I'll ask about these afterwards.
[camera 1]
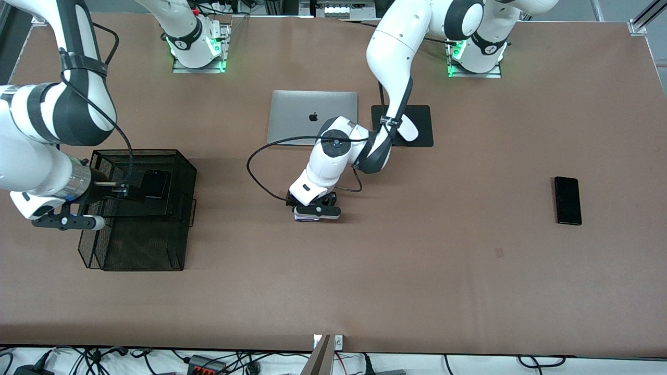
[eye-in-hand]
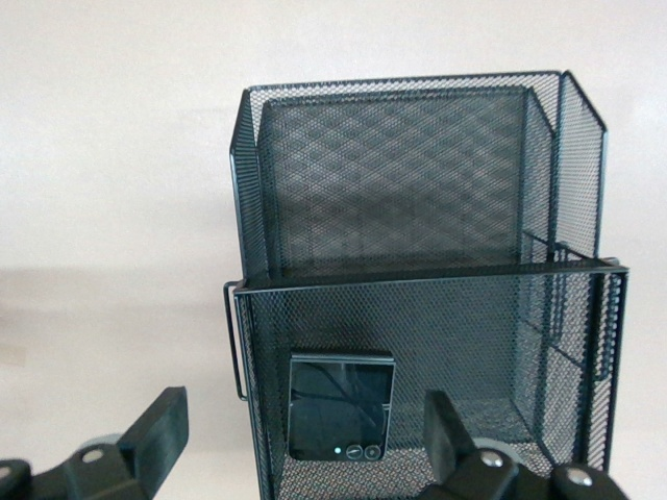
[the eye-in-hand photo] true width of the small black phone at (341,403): 7.0 centimeters
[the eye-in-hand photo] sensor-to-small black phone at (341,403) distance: 28.0 centimeters
